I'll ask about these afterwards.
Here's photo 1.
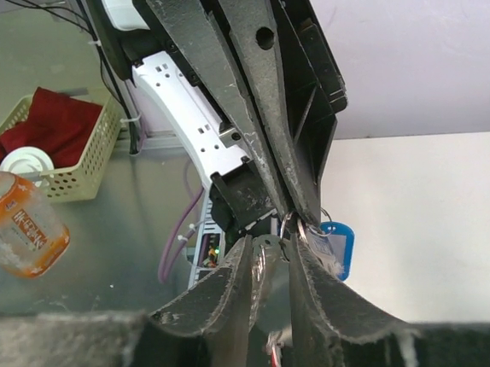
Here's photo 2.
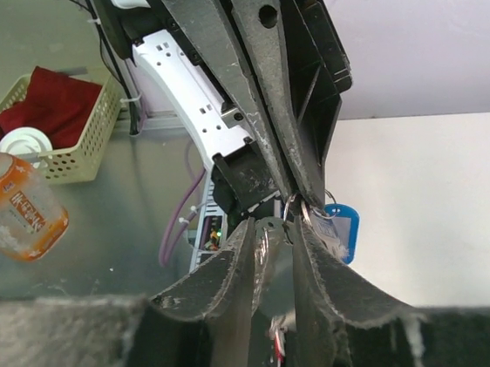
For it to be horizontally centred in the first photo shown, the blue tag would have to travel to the left.
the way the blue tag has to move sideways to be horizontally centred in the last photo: left.
